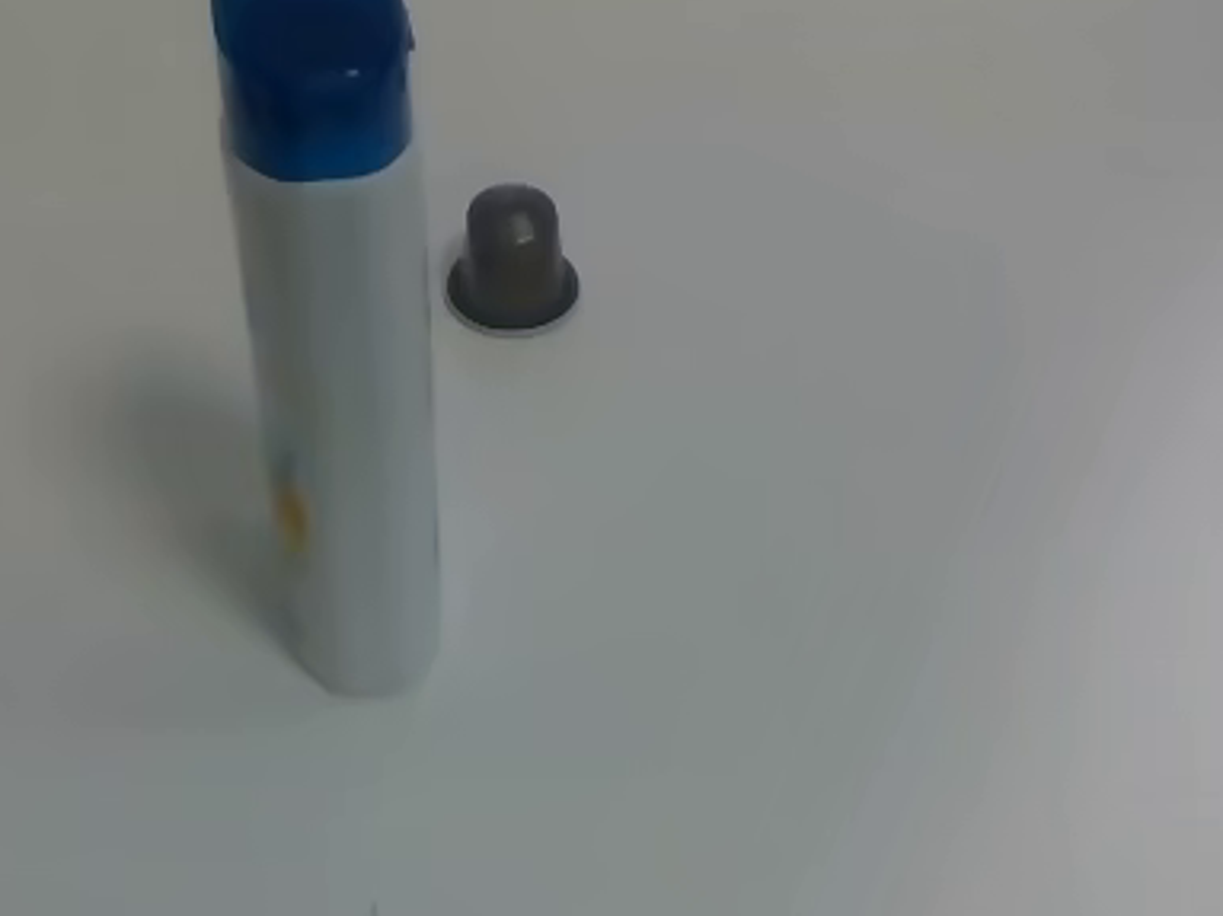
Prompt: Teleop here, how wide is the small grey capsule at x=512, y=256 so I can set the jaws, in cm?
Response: 2.8 cm, roughly.

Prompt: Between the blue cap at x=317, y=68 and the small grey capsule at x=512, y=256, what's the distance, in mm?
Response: I'd say 190 mm.

